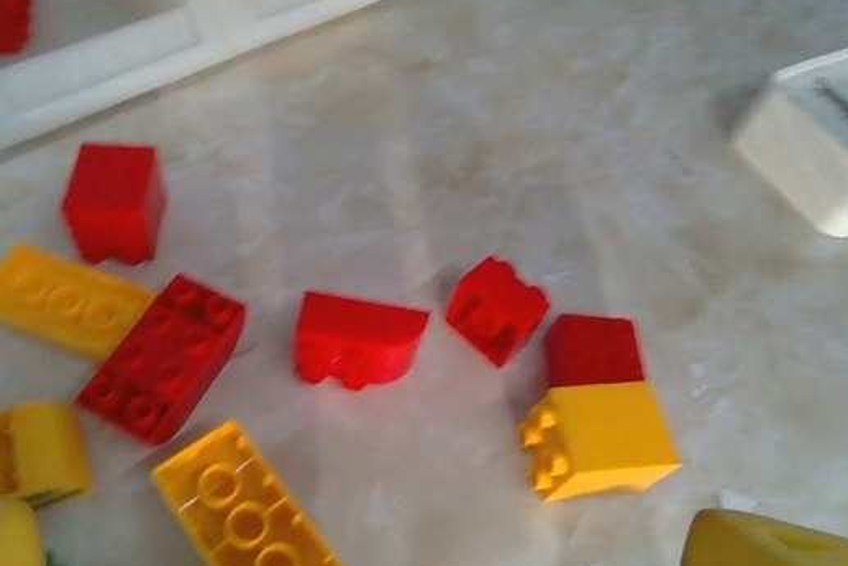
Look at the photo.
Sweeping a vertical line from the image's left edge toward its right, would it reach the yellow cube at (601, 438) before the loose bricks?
No
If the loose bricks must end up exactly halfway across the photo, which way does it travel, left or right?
Right
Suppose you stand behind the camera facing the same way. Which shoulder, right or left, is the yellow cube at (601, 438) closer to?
Right
